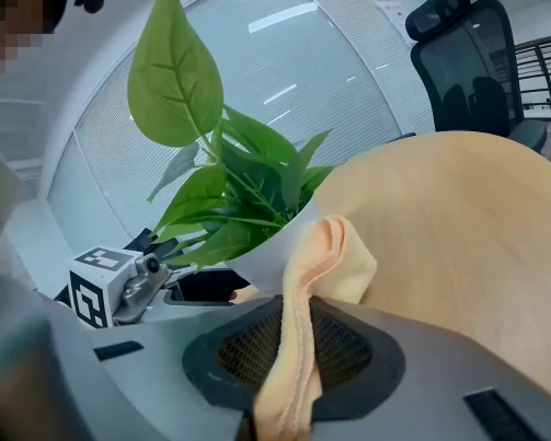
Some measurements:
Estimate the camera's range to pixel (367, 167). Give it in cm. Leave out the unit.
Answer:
44.8
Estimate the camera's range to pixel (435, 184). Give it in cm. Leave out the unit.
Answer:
18.9
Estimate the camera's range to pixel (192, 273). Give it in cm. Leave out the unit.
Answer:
20.2
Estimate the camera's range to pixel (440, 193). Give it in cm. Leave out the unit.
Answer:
16.8
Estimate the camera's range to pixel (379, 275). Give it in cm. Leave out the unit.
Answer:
15.2
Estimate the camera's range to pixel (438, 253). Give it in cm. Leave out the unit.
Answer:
11.8
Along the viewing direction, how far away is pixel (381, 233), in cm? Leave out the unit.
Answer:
19.9
